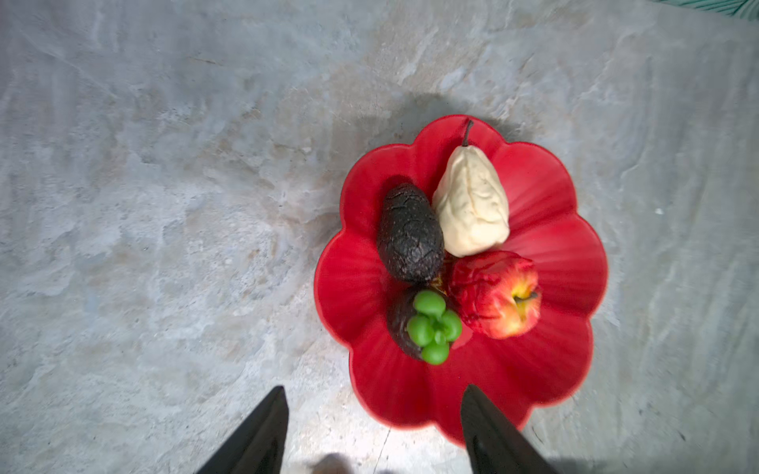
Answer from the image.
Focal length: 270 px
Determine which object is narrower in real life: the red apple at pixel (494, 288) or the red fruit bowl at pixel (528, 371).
The red apple.
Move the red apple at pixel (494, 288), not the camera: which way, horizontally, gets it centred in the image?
Left.
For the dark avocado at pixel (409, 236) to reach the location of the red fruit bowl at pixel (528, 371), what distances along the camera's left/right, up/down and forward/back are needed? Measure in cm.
11.2cm to the right, 11.3cm down and 3.2cm forward.
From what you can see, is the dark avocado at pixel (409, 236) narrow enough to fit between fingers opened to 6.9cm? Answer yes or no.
Yes.
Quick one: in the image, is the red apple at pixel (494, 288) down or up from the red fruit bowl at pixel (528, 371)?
Up.
